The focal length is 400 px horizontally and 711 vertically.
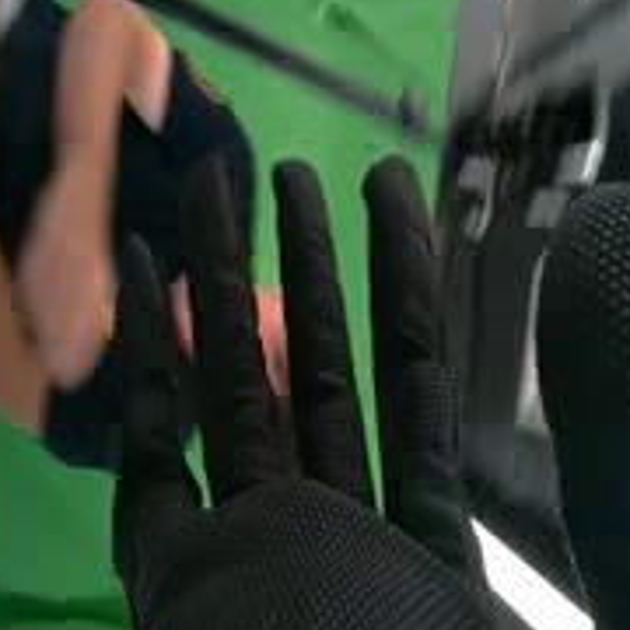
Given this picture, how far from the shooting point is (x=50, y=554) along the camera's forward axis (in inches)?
47.37

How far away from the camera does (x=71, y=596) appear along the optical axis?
1220 millimetres

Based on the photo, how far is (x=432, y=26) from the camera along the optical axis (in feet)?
5.012

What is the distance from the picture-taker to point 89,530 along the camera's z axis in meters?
1.240

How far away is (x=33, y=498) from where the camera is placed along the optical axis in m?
1.188

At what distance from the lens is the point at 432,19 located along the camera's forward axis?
1.523 metres

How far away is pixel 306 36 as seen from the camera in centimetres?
132.1

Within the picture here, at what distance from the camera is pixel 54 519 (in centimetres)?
120.7
